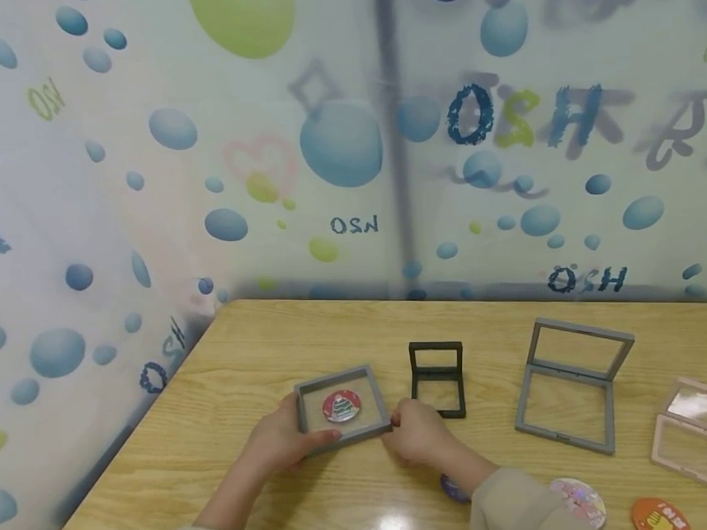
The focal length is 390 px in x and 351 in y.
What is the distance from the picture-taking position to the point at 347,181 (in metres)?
0.596

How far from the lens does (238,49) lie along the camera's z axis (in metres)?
0.518

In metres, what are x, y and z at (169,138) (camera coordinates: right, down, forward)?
(-0.257, -0.198, 0.593)

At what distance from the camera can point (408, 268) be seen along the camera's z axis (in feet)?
2.266

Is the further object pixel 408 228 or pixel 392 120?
pixel 408 228

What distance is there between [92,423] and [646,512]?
2.010 feet

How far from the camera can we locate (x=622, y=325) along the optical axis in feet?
1.827

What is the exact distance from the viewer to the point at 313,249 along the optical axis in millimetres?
695

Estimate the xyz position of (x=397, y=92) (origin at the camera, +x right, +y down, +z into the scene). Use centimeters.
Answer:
(5.7, -24.6, 50.4)

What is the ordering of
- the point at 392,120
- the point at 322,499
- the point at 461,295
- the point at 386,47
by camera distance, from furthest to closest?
the point at 461,295 → the point at 392,120 → the point at 386,47 → the point at 322,499

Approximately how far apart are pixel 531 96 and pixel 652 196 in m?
0.251

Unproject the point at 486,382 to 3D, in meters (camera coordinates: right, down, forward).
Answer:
(0.182, 0.180, 0.517)

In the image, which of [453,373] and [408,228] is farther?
[408,228]

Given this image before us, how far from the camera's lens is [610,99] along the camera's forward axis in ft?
1.511

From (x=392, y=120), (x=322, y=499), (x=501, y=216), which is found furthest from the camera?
(x=501, y=216)

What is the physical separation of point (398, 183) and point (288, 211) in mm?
187

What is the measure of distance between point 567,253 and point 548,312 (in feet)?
0.369

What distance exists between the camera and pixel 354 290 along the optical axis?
0.744 metres

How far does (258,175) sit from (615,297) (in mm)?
634

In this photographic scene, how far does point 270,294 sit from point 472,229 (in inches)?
16.12

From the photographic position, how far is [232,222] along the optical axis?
67.7 cm

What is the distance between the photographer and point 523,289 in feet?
2.205
